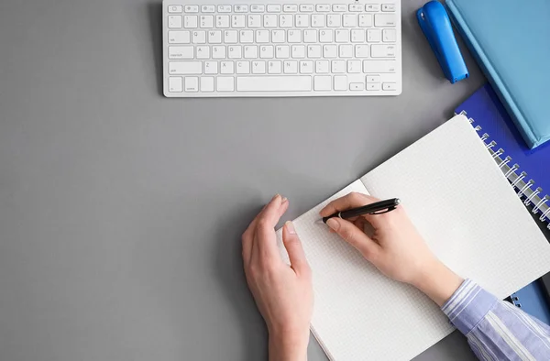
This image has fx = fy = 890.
Question: From the camera, how far is the shirt cuff? I need it in centimeters. Answer in JSON.
Answer: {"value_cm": 105.4}

Question: what is distance of the black pen to the camera
I need it in centimeters. Answer in JSON.
Answer: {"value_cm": 101.9}

Question: How far back from the lens is the spacebar key at <274, 83>? I need it in centimeters. Answer in JSON.
Answer: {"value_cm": 109.7}

Question: camera to the surface at <375, 102> distance pls
I need it in centimeters. Answer in JSON.
Answer: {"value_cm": 110.9}

Question: So is the surface at <283, 60> further from the camera than 90 centimetres, would you say? Answer in JSON.
Answer: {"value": true}

Question: is the camera less than 60 centimetres away from the surface at <166, 96>
Answer in JSON.
Answer: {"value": false}

Question: How far back from the lens is the surface at <31, 194>? I need it in centimeters. Answer in JSON.
Answer: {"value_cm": 109.7}

